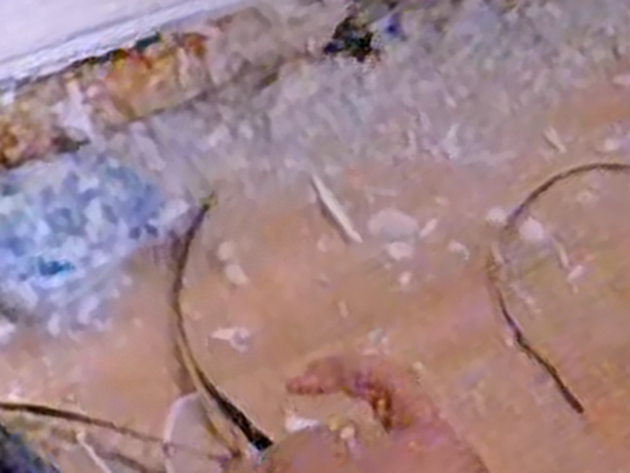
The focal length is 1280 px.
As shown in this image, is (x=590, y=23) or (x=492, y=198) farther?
(x=590, y=23)

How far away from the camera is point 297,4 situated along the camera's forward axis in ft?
2.107

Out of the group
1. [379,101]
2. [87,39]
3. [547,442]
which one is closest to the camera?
[547,442]

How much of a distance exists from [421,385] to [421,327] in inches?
1.16

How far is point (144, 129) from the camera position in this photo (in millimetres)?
630

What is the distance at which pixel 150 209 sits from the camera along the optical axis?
57.9 cm

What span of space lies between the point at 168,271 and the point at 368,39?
7.58 inches

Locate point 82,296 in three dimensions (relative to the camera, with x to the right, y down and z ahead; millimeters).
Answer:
(-97, 25, 556)

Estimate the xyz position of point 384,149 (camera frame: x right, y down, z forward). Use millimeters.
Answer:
(34, -43, 632)

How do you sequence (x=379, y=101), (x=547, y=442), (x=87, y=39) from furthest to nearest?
(x=379, y=101), (x=87, y=39), (x=547, y=442)

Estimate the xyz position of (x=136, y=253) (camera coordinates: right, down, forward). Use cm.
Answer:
(-7.6, 0.7, 56.7)

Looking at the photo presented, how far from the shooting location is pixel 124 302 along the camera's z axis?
556mm

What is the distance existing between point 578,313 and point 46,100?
26.0 cm

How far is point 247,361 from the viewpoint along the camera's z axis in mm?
535

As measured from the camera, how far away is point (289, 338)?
546 mm

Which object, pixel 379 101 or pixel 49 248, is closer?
pixel 49 248

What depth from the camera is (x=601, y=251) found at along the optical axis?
58.7cm

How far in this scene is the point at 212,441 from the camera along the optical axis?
50.4 centimetres

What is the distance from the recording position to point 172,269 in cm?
57.0

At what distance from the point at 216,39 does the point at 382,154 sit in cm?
9.7

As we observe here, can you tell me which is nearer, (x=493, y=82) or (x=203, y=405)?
(x=203, y=405)

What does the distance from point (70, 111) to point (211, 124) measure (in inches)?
2.64

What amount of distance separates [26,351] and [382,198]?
0.175 meters
